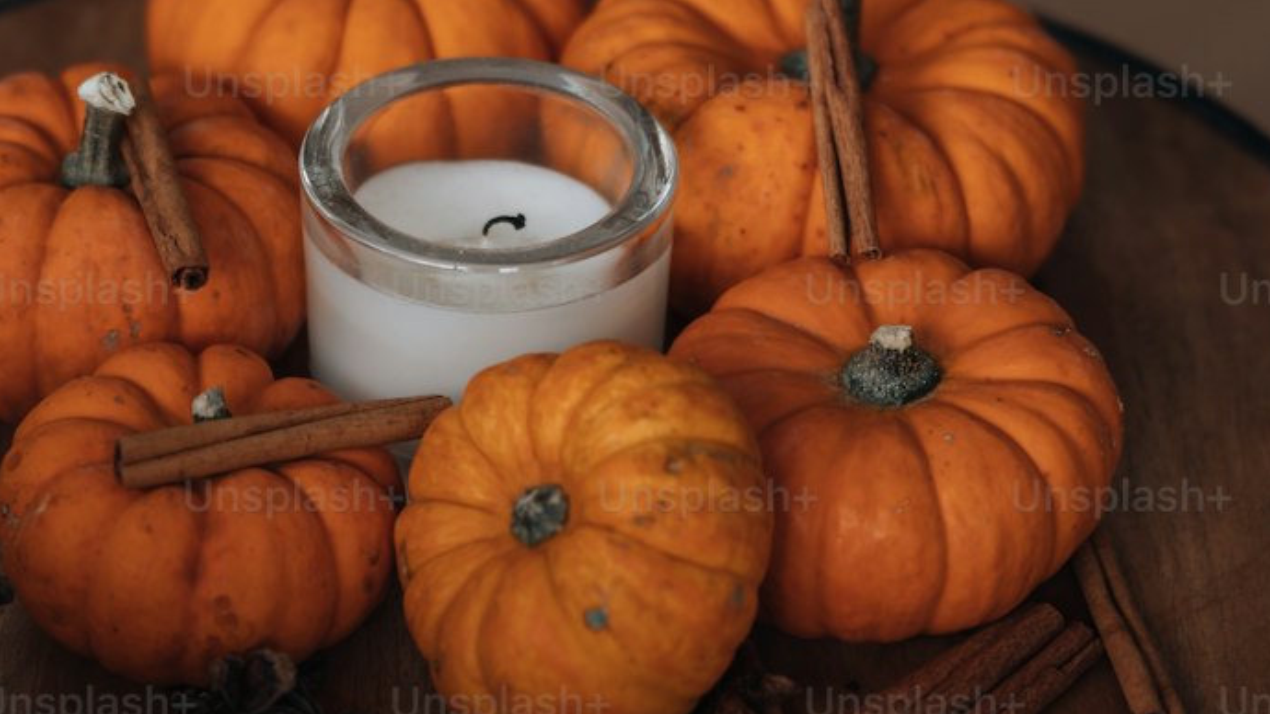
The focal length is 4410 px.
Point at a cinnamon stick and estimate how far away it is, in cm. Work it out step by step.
Pixel: (267, 440)
Opposite edges: (118, 464), (450, 403)
Size in the image = sqrt((450 - 118)**2 + (464 - 403)**2) = 338 px
Actual size ~ 6.3 cm
Distance = focal length * actual size / size in the image = 4410 * 6.3 / 338 = 82.2 cm
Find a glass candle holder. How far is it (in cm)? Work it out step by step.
Pixel: (479, 221)
Opposite edges: (310, 275), (676, 164)
Size in the image = sqrt((676 - 310)**2 + (275 - 164)**2) = 382 px
Actual size ~ 7.5 cm
Distance = focal length * actual size / size in the image = 4410 * 7.5 / 382 = 86.6 cm
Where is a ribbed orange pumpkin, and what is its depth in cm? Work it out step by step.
Pixel: (919, 103)
Opposite edges: (571, 48), (1079, 159)
Size in the image = sqrt((1079 - 571)**2 + (159 - 48)**2) = 520 px
Actual size ~ 10.7 cm
Distance = focal length * actual size / size in the image = 4410 * 10.7 / 520 = 90.7 cm
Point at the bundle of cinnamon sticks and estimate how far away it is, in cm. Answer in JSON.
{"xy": [991, 700], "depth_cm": 81.9}
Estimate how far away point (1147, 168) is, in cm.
96.8
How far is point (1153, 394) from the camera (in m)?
0.901
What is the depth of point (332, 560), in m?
0.821
